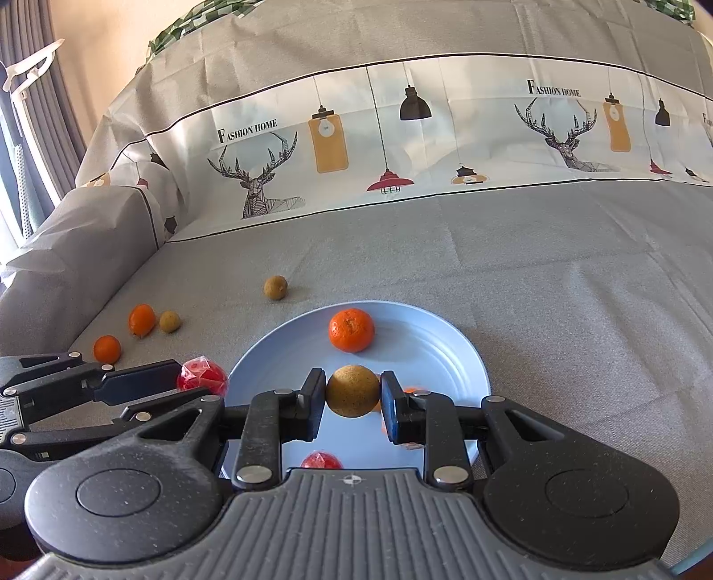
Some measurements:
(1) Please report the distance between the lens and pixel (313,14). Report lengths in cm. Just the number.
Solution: 46.6
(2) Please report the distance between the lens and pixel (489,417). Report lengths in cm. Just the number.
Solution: 8.1
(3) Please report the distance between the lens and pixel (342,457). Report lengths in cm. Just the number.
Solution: 21.2
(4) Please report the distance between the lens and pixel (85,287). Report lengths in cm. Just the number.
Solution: 37.6
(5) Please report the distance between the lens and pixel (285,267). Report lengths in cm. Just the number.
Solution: 42.8
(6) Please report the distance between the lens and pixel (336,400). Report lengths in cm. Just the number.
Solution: 12.9
